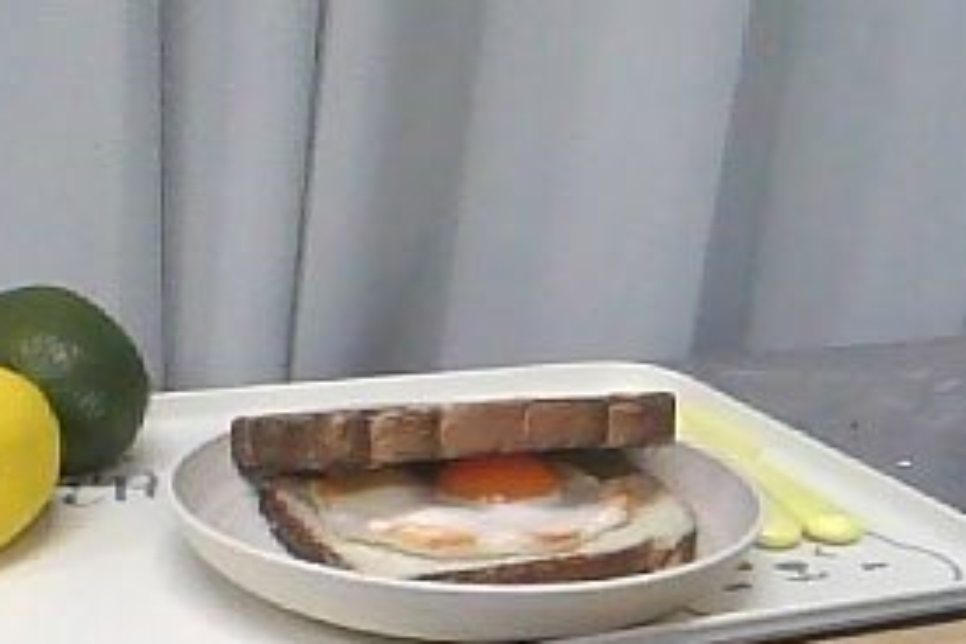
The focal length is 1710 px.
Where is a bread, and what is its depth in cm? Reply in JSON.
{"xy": [355, 439], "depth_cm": 52.6}
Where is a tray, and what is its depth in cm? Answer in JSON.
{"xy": [89, 635], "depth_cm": 51.7}
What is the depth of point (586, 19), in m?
0.822
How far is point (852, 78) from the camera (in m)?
0.886
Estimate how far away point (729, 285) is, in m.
0.893
